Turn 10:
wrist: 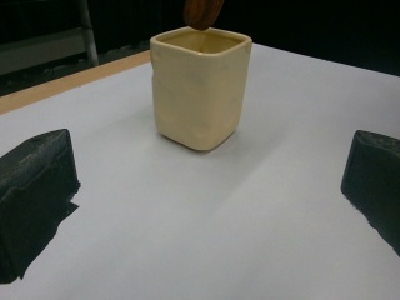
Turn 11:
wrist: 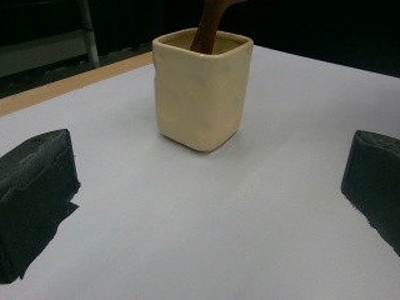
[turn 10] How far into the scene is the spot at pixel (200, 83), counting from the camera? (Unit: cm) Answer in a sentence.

Judging by eye, the spot at pixel (200, 83) is 24.2 cm from the camera.

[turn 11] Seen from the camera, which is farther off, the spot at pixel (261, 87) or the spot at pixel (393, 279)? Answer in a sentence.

Comparing the spot at pixel (261, 87) with the spot at pixel (393, 279), the object at greater depth is the spot at pixel (261, 87).

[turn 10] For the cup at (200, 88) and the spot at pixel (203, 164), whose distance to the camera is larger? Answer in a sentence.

Measured from the camera, the farther of the cup at (200, 88) and the spot at pixel (203, 164) is the spot at pixel (203, 164).

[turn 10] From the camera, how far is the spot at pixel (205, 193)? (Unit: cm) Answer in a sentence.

The depth of the spot at pixel (205, 193) is 24.9 cm.

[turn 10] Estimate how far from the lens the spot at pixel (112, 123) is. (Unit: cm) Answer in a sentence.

The scene depth at the spot at pixel (112, 123) is 33.7 cm.

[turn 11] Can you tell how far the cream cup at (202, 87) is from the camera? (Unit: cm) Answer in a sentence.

The camera's distance to the cream cup at (202, 87) comes out to 24.7 cm.

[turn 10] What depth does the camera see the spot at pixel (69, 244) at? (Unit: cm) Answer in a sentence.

Along the camera's viewing axis, the spot at pixel (69, 244) is 19.8 cm out.

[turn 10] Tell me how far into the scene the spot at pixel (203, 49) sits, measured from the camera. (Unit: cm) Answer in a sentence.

The distance between the lens and the spot at pixel (203, 49) is 30.9 cm.

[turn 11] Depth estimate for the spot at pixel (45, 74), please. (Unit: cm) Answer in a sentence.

From the lens, the spot at pixel (45, 74) is about 184.1 cm away.

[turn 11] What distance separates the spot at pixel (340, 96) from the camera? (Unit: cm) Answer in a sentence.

Along the camera's viewing axis, the spot at pixel (340, 96) is 43.8 cm out.

